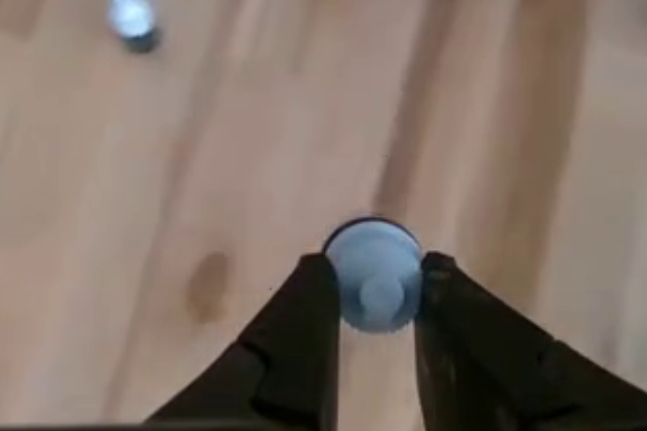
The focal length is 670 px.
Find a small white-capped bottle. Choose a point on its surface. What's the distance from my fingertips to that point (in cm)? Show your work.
Where the fingertips would meet: pixel (378, 282), depth ≈ 10.9 cm
Small white-capped bottle: pixel (370, 276), depth ≈ 10.1 cm
Forward = object depth − fingertip depth = 10.1 − 10.9 = -0.8 cm
Right of the fingertips ≈ -0.2 cm
Down from the fingertips ≈ -0.2 cm
Total distance = √(forward² + right² + down²) = √((-0.8)² + (-0.2)² + (-0.2)²) = 0.8 cm
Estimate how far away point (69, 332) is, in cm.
30.9
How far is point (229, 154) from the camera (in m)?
0.326
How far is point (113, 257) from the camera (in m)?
0.315
